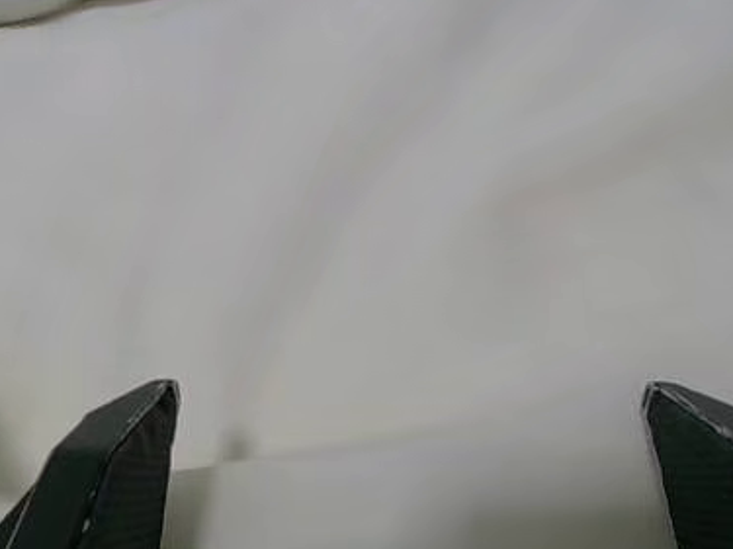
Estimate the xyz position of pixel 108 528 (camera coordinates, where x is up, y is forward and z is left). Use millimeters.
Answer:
(-26, 79, 27)

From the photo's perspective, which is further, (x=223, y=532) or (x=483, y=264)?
(x=483, y=264)

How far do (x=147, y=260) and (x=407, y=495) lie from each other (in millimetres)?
94

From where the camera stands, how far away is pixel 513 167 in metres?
0.172

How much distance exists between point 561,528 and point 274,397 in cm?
5.5

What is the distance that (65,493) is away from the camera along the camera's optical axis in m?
0.078

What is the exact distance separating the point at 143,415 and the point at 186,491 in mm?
28

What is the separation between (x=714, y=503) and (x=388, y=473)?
0.043 m

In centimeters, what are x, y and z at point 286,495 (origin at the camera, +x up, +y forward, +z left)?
(-3.2, 11.2, 1.2)

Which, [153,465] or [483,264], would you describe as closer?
[153,465]

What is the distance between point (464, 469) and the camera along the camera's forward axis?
11.1cm

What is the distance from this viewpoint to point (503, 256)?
157 millimetres

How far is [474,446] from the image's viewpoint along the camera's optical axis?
0.377 ft

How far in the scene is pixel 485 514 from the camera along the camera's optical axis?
0.105m

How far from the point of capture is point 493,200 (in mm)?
167

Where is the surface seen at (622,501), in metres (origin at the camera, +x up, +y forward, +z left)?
(-0.031, 0.105, -0.034)

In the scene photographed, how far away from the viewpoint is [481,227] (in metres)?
0.163

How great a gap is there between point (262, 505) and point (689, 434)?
58 mm

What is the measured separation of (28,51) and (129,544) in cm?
17.8

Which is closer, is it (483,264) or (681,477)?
(681,477)

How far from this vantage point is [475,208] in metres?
0.167
